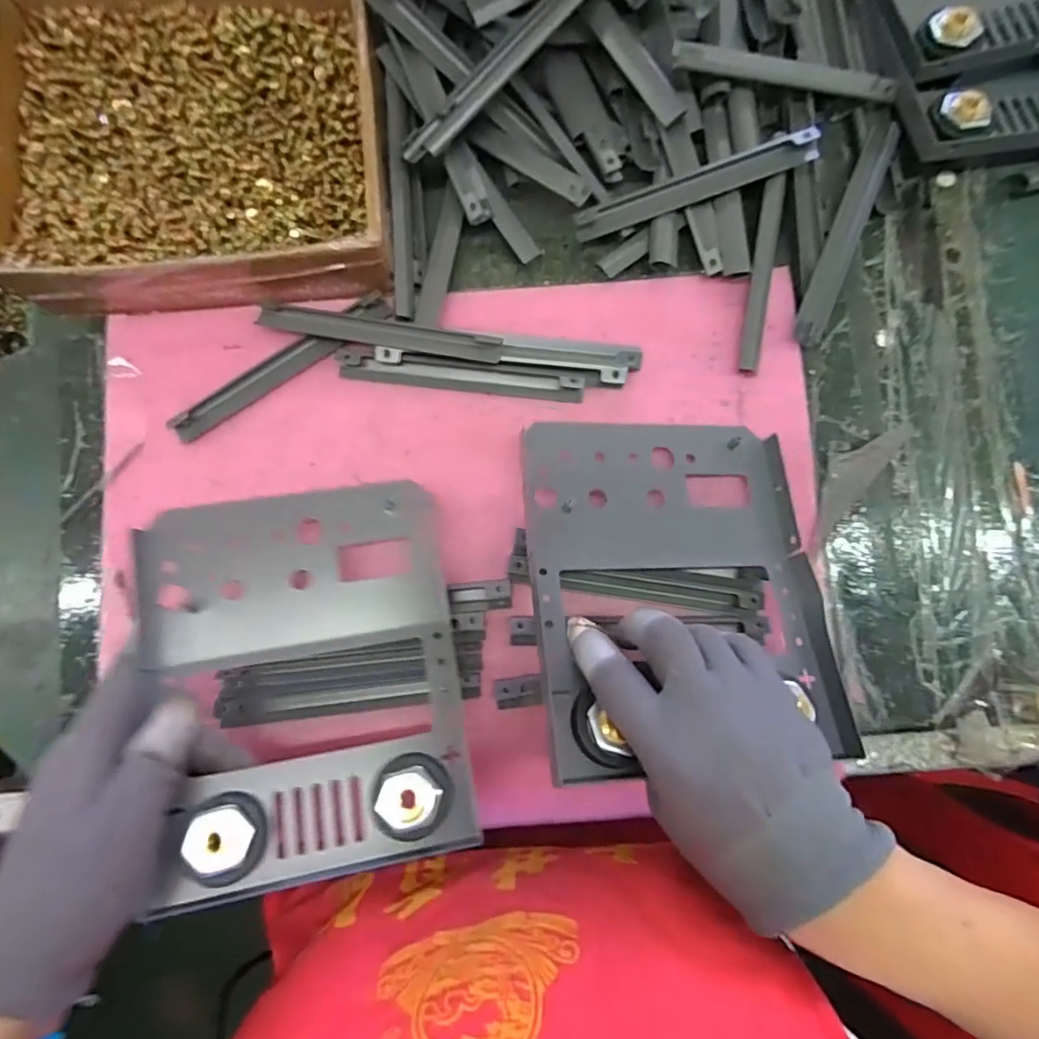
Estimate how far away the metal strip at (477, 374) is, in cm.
35.5
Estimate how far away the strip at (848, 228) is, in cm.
36.9
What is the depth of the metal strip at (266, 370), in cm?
35.5
